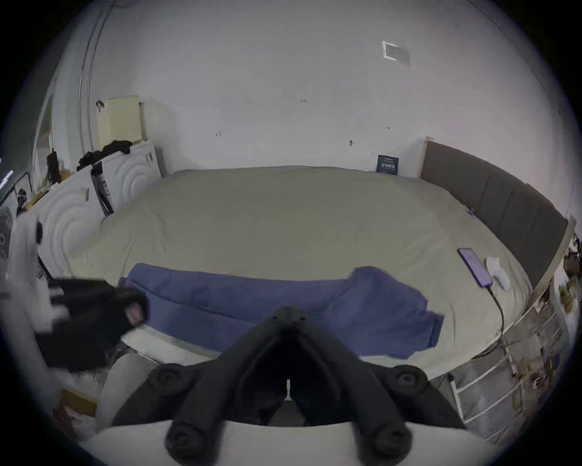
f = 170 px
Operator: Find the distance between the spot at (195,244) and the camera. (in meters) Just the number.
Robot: 0.425
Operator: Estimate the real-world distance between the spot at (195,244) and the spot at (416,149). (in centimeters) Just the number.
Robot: 151.1
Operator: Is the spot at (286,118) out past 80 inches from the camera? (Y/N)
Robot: N
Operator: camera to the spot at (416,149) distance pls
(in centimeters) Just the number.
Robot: 99.2
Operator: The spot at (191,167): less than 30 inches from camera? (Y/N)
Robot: N
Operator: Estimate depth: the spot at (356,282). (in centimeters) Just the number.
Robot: 27.0
